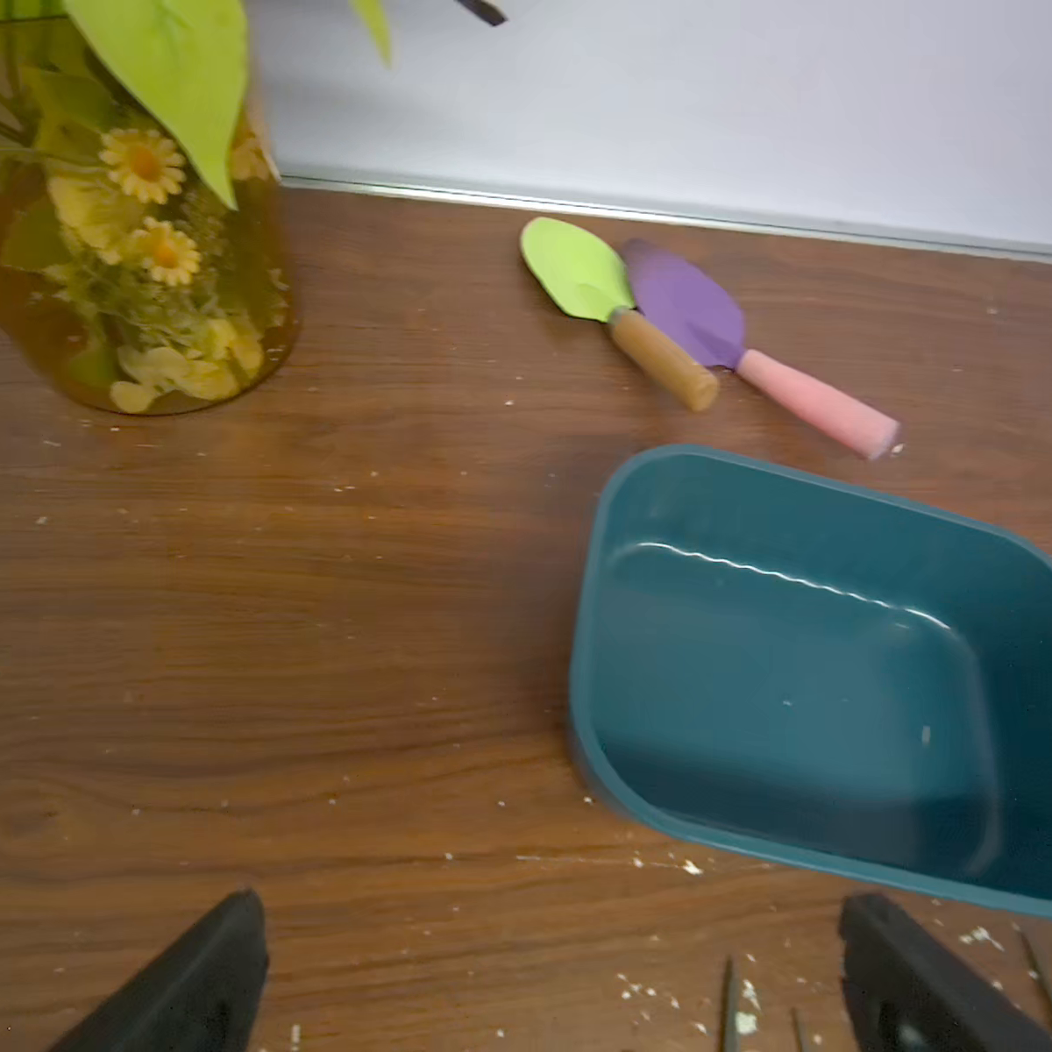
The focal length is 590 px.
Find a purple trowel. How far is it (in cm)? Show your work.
Pixel: (681, 297)
Edge pixels: (621, 255), (880, 455)
Span in pixels = sqrt((880 - 621)^2 + (455 - 255)^2) = 327 px
Actual span: about 21.1 cm
Distance = focal length * actual span / span in pixels = 590 * 21.1 / 327 = 38.1 cm
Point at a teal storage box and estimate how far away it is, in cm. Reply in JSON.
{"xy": [851, 695], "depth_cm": 30.6}
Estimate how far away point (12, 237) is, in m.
0.229
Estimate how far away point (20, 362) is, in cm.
31.6
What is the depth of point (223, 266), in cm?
27.5
